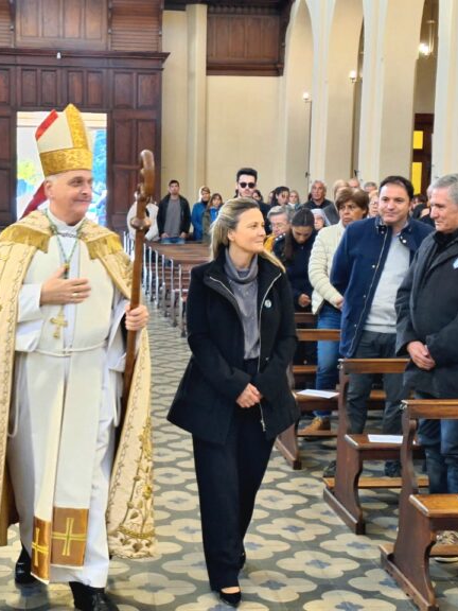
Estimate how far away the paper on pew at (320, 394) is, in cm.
610.5
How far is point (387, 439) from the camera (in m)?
4.93
